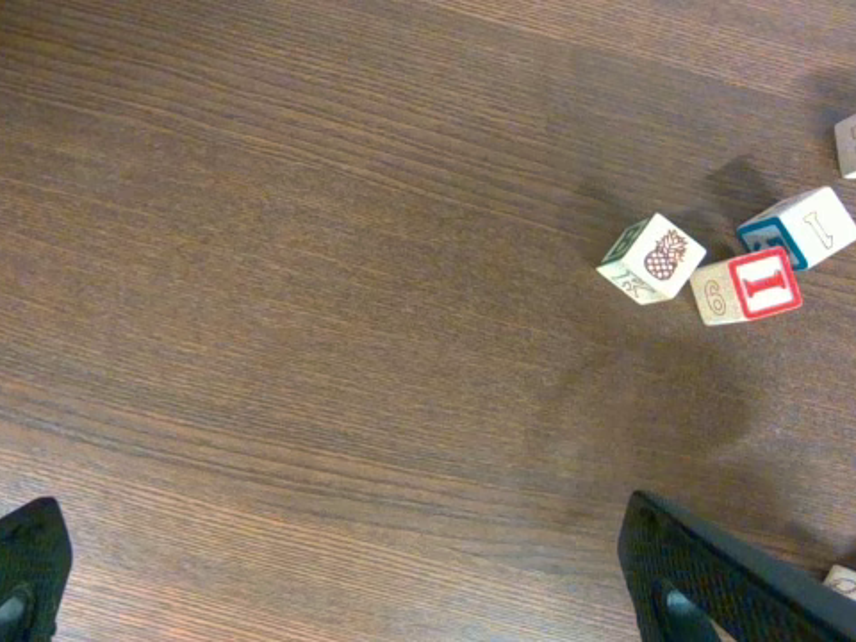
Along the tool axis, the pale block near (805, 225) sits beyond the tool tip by 19.8 centimetres.
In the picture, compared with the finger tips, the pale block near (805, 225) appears higher.
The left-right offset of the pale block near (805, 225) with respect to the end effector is 22.0 centimetres right.
